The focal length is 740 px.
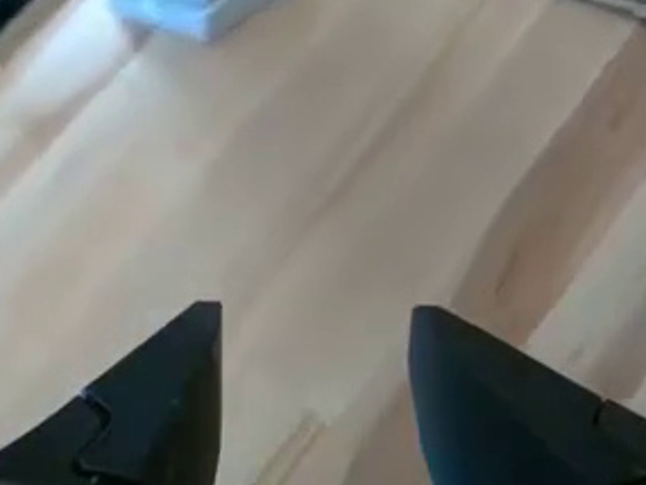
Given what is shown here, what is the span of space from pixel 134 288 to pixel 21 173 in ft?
0.351

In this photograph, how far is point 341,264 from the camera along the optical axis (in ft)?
1.141

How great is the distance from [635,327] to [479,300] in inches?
2.47

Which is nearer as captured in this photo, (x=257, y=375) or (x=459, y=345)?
(x=459, y=345)

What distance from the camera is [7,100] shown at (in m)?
0.425

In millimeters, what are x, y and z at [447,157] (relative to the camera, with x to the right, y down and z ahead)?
(59, -41, 360)

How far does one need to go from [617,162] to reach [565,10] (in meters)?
0.089

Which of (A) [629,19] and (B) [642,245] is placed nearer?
(B) [642,245]

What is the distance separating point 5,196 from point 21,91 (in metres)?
0.071

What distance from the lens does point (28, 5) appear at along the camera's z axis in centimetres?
45.3

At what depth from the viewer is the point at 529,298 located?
327 millimetres

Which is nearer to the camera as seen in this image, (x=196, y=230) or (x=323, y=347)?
(x=323, y=347)

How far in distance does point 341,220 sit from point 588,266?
0.365ft

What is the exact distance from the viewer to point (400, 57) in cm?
38.7

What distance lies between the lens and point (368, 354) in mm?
329

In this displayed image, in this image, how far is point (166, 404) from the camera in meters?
0.072

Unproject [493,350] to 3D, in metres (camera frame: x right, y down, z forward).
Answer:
(0.020, 0.013, 0.091)

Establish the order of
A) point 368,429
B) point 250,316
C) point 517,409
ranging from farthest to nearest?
point 250,316 > point 368,429 > point 517,409

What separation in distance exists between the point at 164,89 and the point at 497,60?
7.10 inches

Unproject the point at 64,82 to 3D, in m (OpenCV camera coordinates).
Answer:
(-0.154, -0.095, 0.423)

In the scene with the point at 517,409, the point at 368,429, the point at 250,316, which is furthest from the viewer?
the point at 250,316

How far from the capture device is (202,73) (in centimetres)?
40.6

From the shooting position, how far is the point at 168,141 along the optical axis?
0.392 metres
